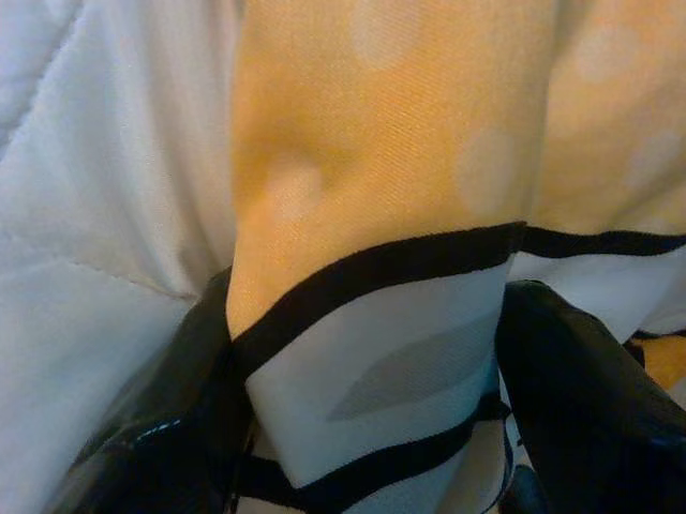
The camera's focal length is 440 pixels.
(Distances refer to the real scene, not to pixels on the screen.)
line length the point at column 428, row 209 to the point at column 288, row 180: 21 millimetres
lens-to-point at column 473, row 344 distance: 68 millimetres
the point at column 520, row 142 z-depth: 61 millimetres
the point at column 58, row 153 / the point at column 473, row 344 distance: 75 millimetres
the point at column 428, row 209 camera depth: 60 millimetres
